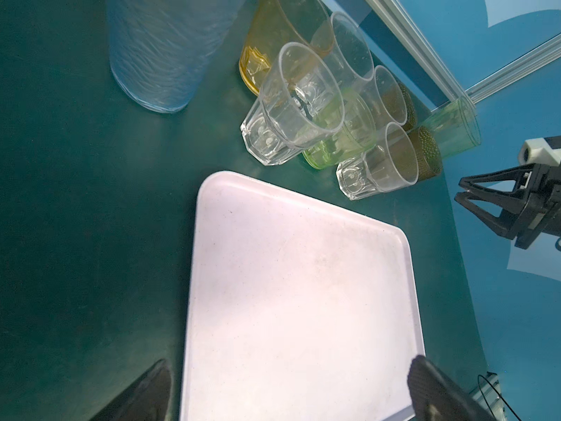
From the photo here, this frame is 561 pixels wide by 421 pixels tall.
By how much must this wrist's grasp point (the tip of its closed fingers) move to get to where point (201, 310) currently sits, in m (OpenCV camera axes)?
(-0.069, 0.021, 0.106)

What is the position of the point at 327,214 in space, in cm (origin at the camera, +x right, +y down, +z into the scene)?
(6.5, 0.7, 32.1)

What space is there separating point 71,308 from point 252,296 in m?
0.132

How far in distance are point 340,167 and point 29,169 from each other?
1.051 ft

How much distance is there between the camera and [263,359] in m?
0.215

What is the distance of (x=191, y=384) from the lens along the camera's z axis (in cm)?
17.7

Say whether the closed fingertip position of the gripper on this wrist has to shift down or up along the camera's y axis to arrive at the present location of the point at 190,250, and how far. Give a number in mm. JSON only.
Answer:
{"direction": "up", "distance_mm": 25}

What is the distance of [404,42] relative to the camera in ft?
1.749

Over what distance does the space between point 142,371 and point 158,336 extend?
22mm

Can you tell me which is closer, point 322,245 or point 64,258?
point 64,258

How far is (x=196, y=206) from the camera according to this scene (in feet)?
0.724

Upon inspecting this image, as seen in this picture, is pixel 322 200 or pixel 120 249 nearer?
pixel 120 249

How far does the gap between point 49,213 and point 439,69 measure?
78.1cm

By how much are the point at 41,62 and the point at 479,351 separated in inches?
33.79

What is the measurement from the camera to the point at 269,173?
28.4 centimetres

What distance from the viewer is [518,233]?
282 mm

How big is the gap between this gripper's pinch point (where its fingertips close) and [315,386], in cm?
19.4

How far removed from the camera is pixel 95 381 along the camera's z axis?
0.491 ft

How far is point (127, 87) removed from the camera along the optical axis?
0.206 meters

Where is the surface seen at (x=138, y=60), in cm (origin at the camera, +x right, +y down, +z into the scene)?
(-10.0, -9.9, 18.1)

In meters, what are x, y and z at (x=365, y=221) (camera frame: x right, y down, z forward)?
(0.135, 0.017, 0.365)

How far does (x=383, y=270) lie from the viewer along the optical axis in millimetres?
367

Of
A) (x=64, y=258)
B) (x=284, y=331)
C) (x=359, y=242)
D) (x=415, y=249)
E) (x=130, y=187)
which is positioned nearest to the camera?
(x=64, y=258)

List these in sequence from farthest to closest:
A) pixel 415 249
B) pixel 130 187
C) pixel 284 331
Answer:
pixel 415 249 > pixel 284 331 > pixel 130 187

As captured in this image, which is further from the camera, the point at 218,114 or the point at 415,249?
the point at 415,249

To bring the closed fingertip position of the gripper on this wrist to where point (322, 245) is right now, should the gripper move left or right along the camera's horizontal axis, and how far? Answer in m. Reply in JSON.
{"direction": "right", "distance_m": 0.051}
